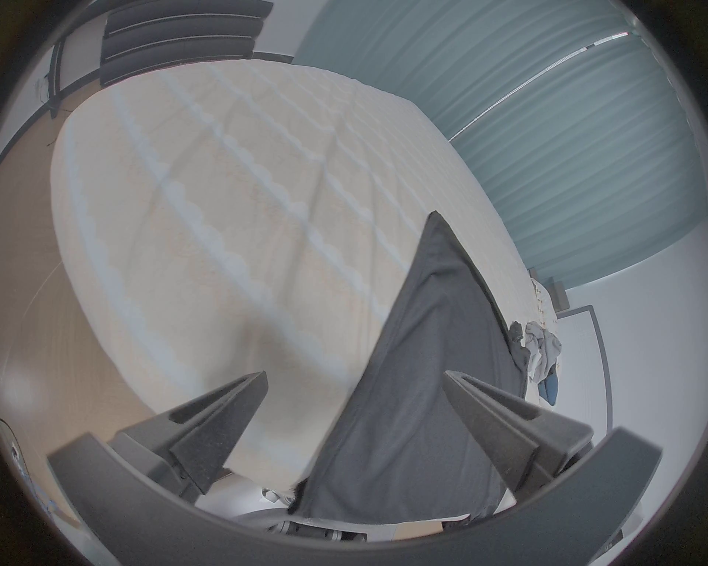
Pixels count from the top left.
Can you tell how far point column 448, row 240 is from the camera (cm)? Leave out the unit.
32.0
If you measured straight from point column 329, row 388 to point column 294, row 416 with a ruler, what would you get (cm)? Leave out the unit.
3.4
Checking: how far is point column 513, row 321 from my camera right now (cm)? Leave out the unit.
47.2
Give me the depth of point column 294, row 416. Give it in cm. Leave out the unit.
11.7
